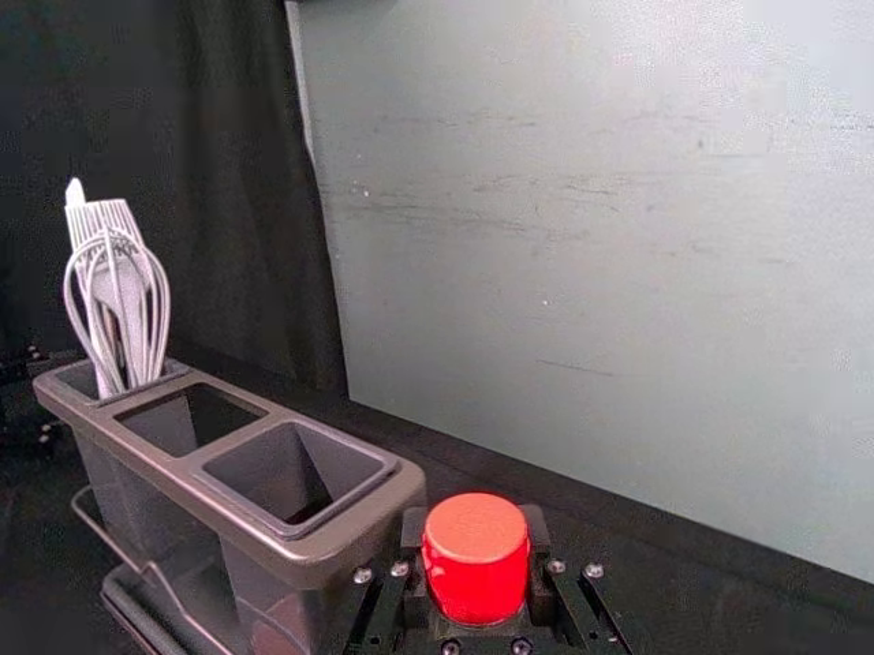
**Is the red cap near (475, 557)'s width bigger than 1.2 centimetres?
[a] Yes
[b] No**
[a] Yes

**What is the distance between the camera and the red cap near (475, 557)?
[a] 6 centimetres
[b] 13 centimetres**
[b] 13 centimetres

